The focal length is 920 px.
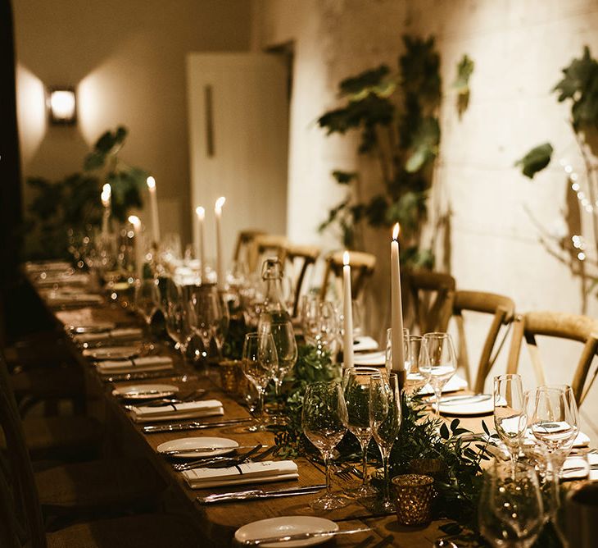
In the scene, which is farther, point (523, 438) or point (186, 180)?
point (186, 180)

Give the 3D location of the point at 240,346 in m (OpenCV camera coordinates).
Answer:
(-0.18, 0.22, 2.78)

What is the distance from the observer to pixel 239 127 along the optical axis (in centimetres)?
750

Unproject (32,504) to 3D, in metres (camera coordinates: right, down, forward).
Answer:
(-0.60, 0.52, 2.07)

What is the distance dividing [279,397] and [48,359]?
8.04ft

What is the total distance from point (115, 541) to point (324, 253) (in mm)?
4584

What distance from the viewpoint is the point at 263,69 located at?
7512 mm

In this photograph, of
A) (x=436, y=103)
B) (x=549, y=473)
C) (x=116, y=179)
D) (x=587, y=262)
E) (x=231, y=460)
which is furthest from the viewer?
(x=116, y=179)

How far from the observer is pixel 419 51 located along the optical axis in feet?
16.6

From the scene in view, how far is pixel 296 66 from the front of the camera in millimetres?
7172

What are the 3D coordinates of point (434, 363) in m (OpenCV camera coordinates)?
(0.30, 0.20, 2.03)

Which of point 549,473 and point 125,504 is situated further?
point 125,504

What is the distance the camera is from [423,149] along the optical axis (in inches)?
194

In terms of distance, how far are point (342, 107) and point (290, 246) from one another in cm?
117

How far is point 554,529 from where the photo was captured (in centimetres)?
127

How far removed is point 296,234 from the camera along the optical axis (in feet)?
23.7

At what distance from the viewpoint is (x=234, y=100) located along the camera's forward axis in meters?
7.44

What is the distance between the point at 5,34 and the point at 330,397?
273 inches

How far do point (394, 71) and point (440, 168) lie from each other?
2.69ft

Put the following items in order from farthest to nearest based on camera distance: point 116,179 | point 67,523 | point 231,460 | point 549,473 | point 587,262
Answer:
point 116,179
point 587,262
point 67,523
point 231,460
point 549,473

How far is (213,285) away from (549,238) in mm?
1777

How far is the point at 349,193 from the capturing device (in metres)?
6.21

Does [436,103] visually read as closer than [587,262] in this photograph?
No
